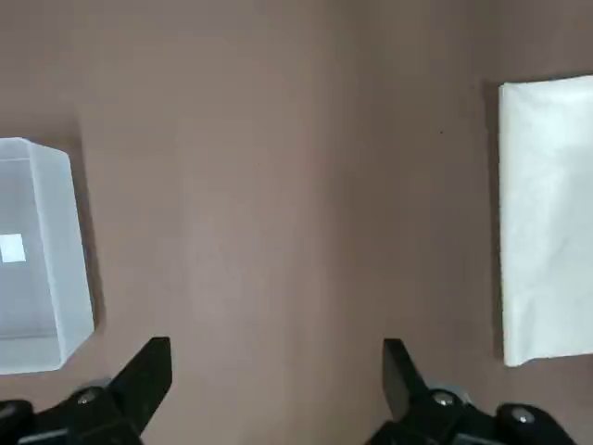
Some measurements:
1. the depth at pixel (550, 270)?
~24.0 in
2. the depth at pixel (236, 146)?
~22.7 in
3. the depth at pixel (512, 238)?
~23.6 in
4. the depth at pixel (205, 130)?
~22.6 in
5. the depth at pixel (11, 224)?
~22.6 in
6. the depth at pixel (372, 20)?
~22.1 in
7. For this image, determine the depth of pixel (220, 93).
~22.3 in
